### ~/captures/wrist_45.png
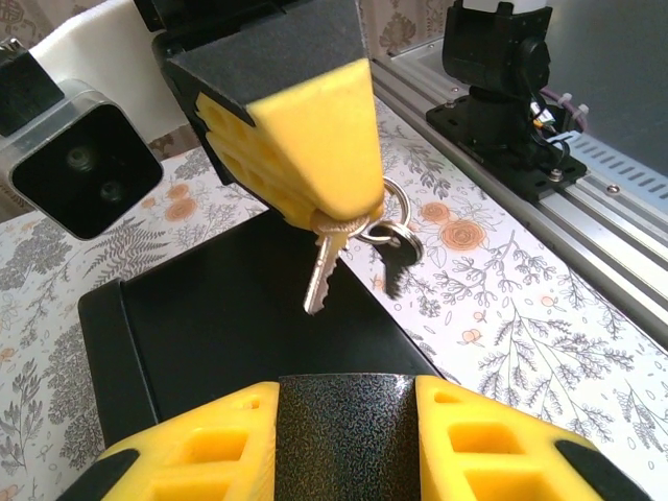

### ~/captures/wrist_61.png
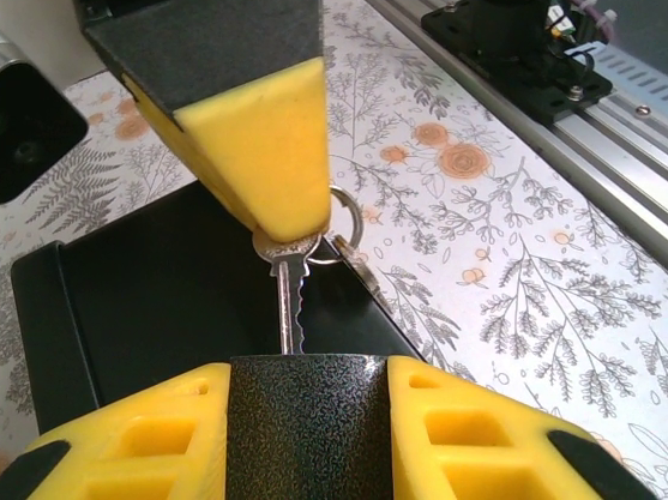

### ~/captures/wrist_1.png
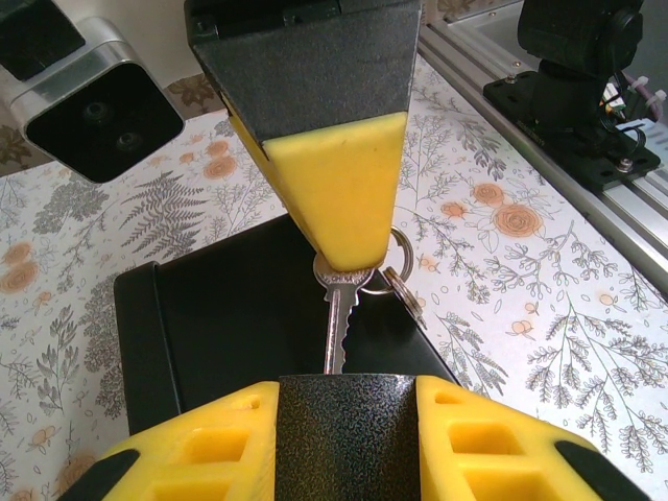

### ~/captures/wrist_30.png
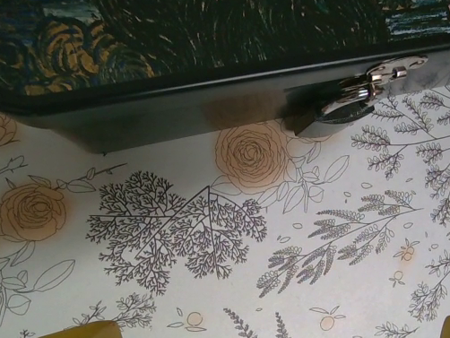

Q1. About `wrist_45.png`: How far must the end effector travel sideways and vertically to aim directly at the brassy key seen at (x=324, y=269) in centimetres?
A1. 0.6 centimetres left, then 1.9 centimetres up

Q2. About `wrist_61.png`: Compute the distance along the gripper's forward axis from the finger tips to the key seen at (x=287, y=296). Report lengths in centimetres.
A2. 1.6 centimetres

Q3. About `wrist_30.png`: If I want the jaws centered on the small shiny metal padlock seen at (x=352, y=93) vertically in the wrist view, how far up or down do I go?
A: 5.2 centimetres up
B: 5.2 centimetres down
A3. A

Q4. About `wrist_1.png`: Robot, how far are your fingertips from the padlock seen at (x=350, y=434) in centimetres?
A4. 1.3 centimetres

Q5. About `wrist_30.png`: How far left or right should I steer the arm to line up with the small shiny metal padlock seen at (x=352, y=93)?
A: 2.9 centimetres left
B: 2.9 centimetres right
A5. B

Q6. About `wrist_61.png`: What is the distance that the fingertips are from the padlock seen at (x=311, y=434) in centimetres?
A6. 1.5 centimetres

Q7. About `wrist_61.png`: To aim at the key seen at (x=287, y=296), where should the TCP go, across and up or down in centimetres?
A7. 0.4 centimetres left, then 1.0 centimetres up

